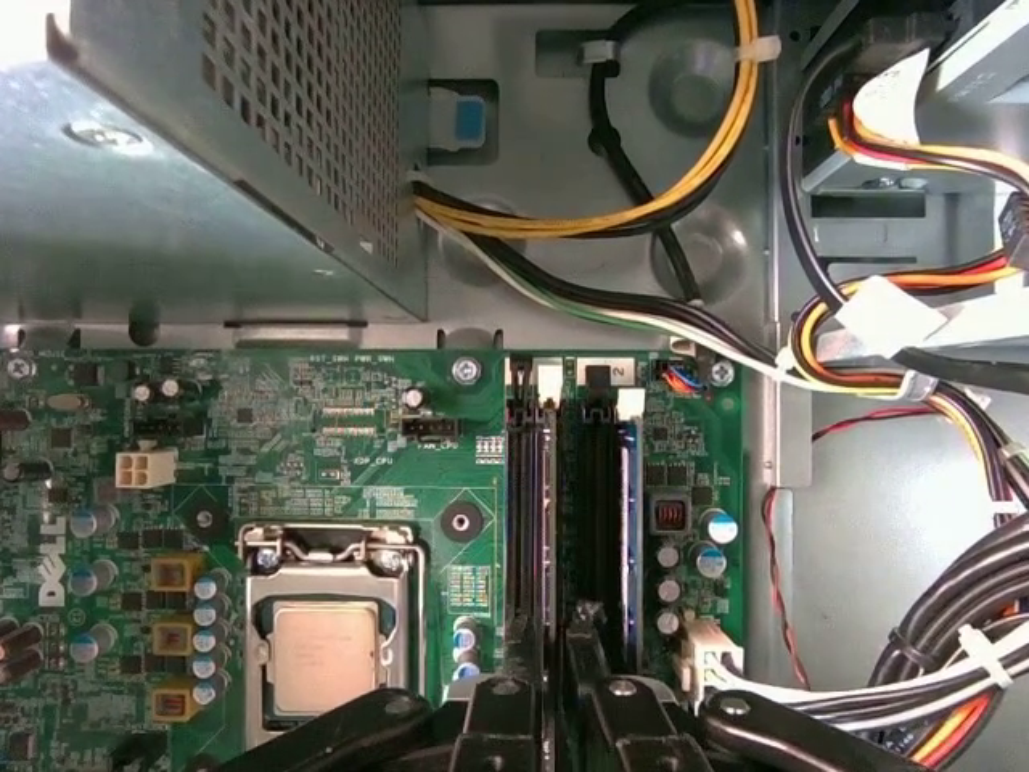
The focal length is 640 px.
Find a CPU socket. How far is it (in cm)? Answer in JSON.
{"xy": [322, 644], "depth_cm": 17.7}
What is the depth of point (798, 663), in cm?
18.9
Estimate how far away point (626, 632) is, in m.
0.155
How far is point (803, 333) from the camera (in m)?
0.156
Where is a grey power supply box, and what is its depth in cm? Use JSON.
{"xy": [241, 145], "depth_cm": 7.0}
